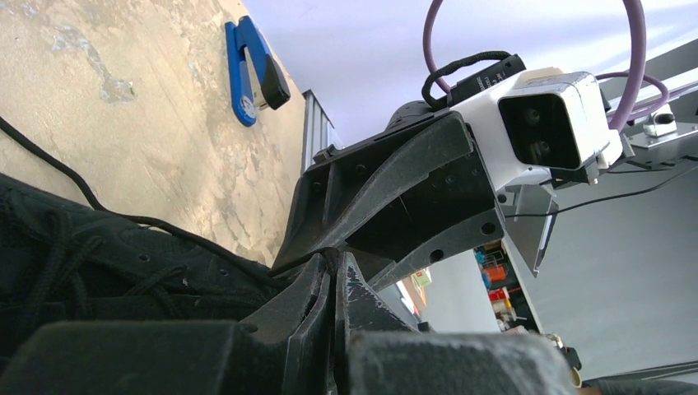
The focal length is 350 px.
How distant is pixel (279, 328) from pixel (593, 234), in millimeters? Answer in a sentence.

Pixel (593, 234) and pixel (279, 328) sit about 3001mm from each other.

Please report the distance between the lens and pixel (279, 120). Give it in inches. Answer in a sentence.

The distance from the camera to pixel (279, 120) is 20.3in.

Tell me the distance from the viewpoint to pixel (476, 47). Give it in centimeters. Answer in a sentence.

In camera coordinates, pixel (476, 47) has a depth of 62.8cm.

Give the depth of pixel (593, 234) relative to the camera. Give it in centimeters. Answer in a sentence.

The estimated depth of pixel (593, 234) from the camera is 251.2cm.

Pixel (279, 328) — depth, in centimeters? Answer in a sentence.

Pixel (279, 328) sits 7.1cm from the camera.

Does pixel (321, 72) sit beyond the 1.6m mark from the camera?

No

